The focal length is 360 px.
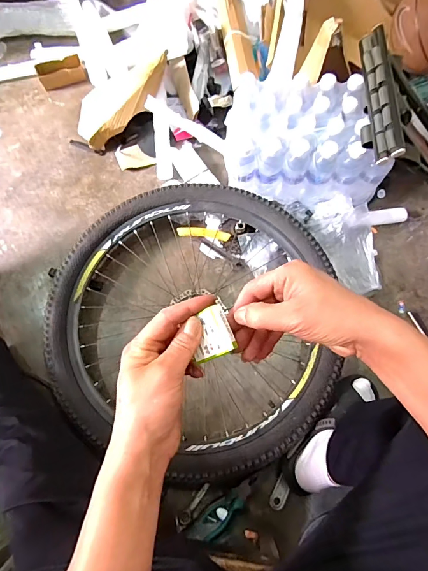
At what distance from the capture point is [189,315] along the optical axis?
34.1 cm

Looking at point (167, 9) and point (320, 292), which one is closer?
point (320, 292)

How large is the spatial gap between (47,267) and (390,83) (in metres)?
0.879

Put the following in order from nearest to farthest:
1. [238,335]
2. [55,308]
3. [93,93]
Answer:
[238,335], [55,308], [93,93]

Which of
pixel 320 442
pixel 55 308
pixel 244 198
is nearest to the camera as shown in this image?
pixel 320 442

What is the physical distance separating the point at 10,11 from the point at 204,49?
1.936ft

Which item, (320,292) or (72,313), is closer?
(320,292)

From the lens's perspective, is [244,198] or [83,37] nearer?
[244,198]

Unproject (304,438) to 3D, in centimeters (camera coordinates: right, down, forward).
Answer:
(18.3, 30.8, 72.5)

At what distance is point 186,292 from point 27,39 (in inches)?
40.22

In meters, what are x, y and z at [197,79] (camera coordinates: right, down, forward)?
(-0.045, -0.574, 1.002)

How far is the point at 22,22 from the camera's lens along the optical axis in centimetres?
109.3

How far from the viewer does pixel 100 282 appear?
87.7 centimetres

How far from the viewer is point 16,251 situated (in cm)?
92.8

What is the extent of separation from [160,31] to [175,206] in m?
0.556

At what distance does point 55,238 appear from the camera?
937mm

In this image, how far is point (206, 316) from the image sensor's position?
0.343m

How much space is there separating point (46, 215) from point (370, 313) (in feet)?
2.957

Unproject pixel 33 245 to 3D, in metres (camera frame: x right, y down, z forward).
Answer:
(-0.469, -0.103, 0.933)

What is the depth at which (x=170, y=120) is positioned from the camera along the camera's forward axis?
983mm

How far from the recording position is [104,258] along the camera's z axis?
864 millimetres

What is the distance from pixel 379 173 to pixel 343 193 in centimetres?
9.9

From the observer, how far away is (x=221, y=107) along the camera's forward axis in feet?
3.329
